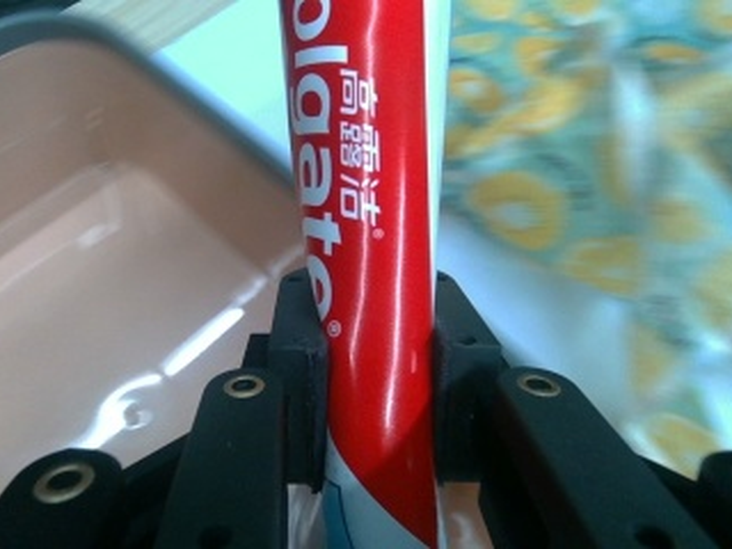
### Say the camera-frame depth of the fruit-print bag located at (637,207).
~12.2 in

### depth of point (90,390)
~8.5 in

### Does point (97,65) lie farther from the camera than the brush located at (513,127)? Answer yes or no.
I'd need a view that shows the brush, and this one doesn't.

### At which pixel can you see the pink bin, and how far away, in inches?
(5,284), 9.1 in

